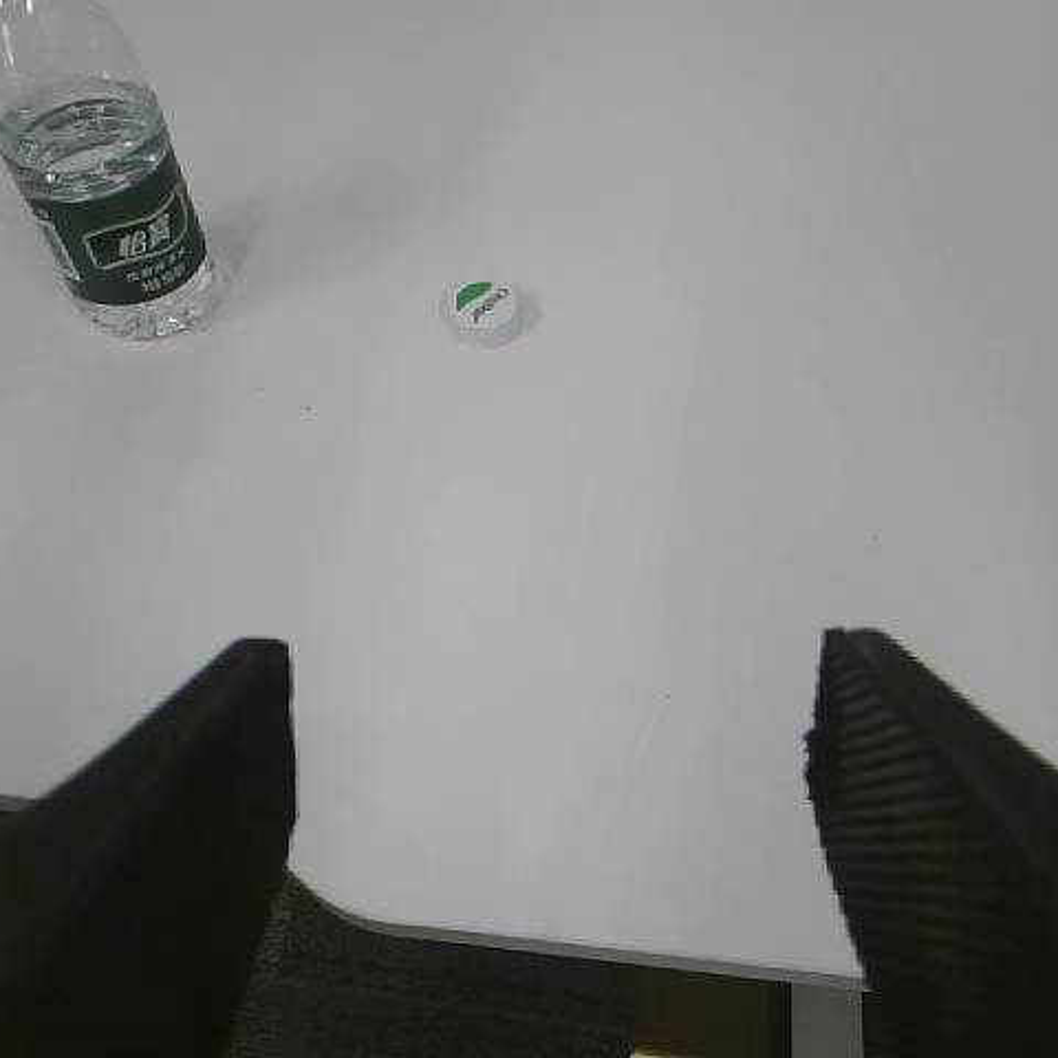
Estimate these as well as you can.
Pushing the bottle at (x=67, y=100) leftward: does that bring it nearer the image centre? No
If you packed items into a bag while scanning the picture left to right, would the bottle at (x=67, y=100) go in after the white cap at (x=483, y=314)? No
